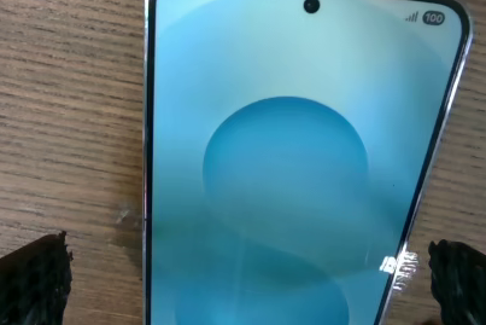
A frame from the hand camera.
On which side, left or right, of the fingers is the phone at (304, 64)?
right
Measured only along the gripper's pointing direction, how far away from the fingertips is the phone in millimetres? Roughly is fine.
approximately 15mm
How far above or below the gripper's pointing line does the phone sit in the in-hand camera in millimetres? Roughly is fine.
up: 45mm
